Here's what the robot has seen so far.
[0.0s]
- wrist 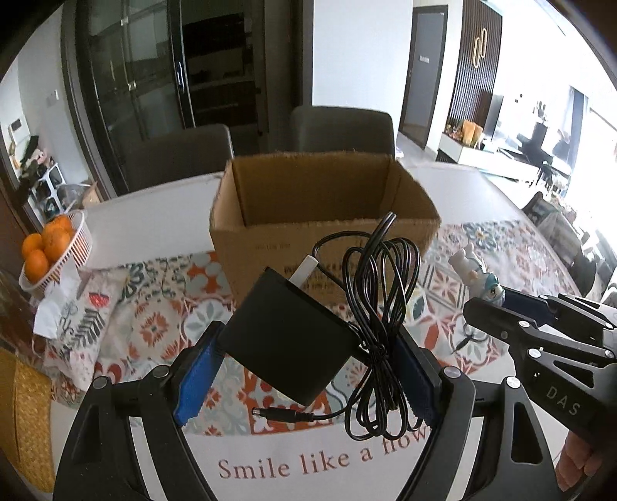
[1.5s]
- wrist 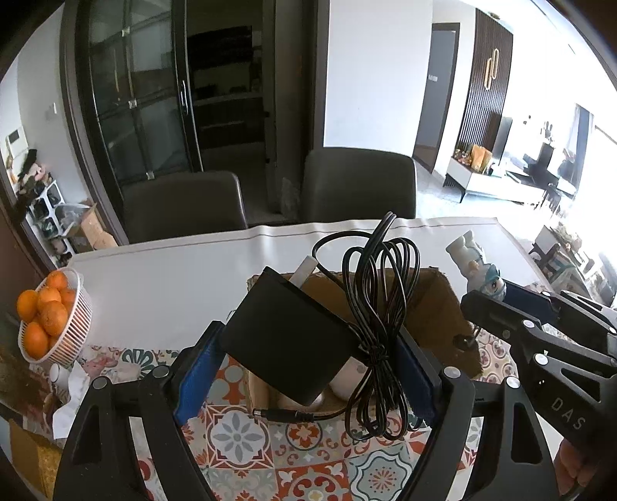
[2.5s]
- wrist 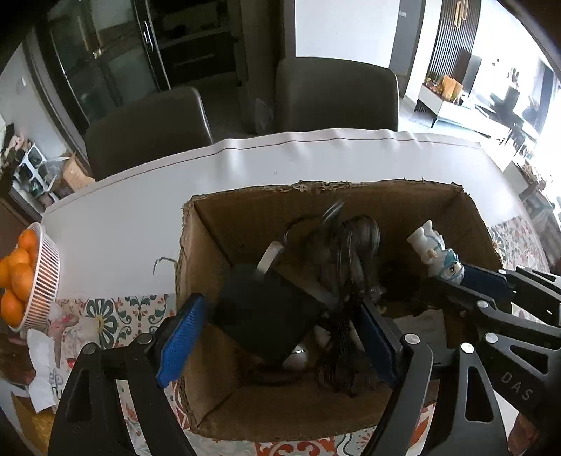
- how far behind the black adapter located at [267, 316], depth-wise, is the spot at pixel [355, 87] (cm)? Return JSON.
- {"value_cm": 37.2}
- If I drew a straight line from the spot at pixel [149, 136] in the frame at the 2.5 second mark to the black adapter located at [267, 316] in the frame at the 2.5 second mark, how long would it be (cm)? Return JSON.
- {"value_cm": 49.0}
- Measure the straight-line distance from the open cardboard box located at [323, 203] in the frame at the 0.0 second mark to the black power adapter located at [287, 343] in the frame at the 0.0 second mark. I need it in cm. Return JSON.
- {"value_cm": 29.2}
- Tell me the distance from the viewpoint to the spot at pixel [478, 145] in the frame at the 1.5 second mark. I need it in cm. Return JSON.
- {"value_cm": 195.4}
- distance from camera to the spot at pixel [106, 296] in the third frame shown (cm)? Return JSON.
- {"value_cm": 25.0}
